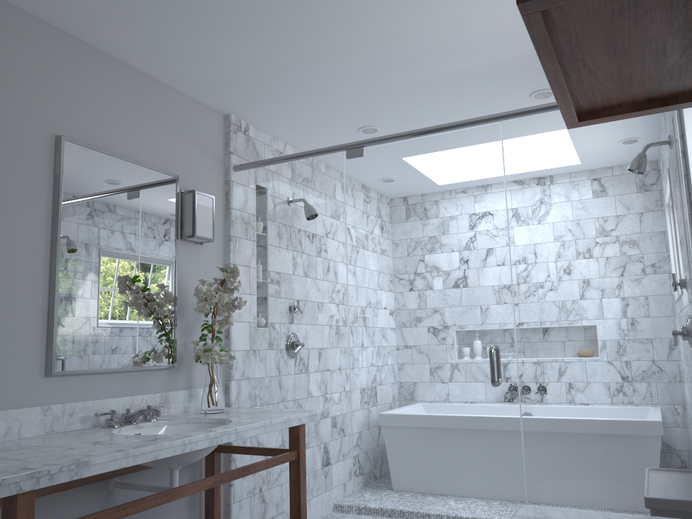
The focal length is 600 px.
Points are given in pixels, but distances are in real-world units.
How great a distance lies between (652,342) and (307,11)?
5406 millimetres

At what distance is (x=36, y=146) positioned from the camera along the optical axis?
239cm

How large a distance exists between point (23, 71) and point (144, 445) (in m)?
1.54

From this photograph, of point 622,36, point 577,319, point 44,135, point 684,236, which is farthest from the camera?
point 577,319

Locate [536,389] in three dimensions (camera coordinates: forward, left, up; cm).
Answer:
(625, -198, -136)

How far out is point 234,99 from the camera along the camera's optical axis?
331cm

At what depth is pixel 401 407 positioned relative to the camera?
6371 millimetres

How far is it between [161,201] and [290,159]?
746 mm

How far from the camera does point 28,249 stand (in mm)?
2322

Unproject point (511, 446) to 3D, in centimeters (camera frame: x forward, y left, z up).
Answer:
(540, -149, -168)

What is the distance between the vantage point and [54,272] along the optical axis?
239 centimetres

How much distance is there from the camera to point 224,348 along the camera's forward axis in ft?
10.0

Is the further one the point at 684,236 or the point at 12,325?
the point at 684,236

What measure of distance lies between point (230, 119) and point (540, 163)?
5.08 m

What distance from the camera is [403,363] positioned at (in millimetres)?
6984

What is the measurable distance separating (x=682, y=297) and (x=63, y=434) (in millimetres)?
5248

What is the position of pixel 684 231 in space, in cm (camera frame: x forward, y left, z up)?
(531, -299, 25)

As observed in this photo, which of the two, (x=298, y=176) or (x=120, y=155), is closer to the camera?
(x=120, y=155)

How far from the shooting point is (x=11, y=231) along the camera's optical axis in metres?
2.27

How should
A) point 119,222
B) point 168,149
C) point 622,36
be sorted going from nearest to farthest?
1. point 622,36
2. point 119,222
3. point 168,149

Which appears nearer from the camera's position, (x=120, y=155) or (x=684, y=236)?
(x=120, y=155)

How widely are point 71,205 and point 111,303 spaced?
1.49 feet

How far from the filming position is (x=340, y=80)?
122 inches
